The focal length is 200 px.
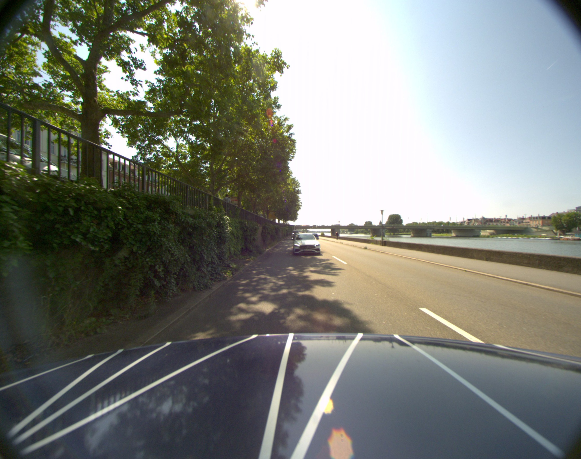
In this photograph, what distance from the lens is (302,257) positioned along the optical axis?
13.2m

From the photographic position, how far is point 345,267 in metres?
9.15

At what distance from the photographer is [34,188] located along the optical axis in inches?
98.5

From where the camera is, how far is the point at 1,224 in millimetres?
1889

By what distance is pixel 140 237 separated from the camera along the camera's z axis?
12.4ft

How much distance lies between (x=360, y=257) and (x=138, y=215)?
477 inches

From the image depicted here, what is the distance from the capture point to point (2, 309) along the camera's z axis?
2.34 m

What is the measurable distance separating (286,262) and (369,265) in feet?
13.7

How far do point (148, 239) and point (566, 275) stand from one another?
1313 cm

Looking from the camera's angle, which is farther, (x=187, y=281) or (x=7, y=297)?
(x=187, y=281)

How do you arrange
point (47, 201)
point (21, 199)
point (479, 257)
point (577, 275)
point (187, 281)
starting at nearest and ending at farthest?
point (21, 199) → point (47, 201) → point (187, 281) → point (577, 275) → point (479, 257)

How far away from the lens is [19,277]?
88.6 inches

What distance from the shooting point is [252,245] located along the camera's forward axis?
14.1 metres

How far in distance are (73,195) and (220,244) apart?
16.1ft

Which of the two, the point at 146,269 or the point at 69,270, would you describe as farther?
the point at 146,269

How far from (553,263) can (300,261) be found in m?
10.2

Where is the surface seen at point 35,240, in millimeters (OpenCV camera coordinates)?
(-3103, 101, 2472)

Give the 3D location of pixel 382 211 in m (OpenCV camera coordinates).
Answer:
(9.92, -2.21, 22.19)

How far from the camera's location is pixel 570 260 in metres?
7.31

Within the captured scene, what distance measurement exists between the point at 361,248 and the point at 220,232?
16.6 metres

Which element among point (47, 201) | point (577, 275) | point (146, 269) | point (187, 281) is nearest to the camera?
point (47, 201)

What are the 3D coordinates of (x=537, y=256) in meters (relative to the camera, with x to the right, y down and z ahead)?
(10.24, 1.04, 8.50)

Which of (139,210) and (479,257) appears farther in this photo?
(479,257)
